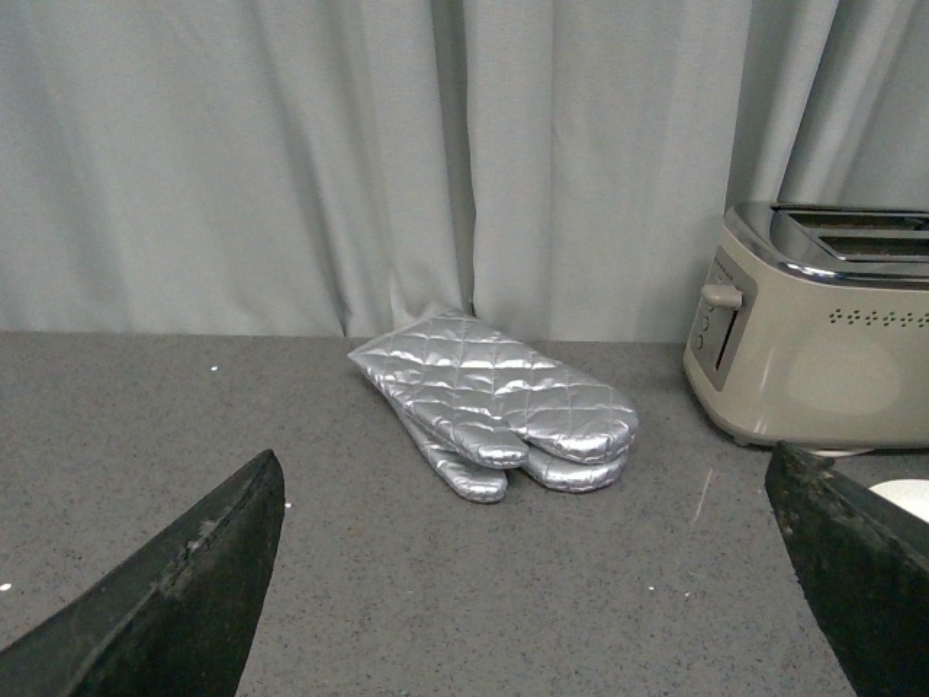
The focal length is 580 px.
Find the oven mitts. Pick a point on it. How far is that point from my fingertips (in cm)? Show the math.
Where the fingertips would meet: at (522, 462), depth ≈ 10.2 cm
Oven mitts: at (501, 408), depth ≈ 52.8 cm
Forward = object depth − fingertip depth = 52.8 − 10.2 = 42.6 cm
Right of the fingertips ≈ 2.4 cm
Down from the fingertips ≈ 2.9 cm
Distance = √(forward² + right² + down²) = √(42.6² + 2.4² + 2.9²) = 42.8 cm
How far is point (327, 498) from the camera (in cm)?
47.1
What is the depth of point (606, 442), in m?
0.47
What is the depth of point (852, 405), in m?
0.49
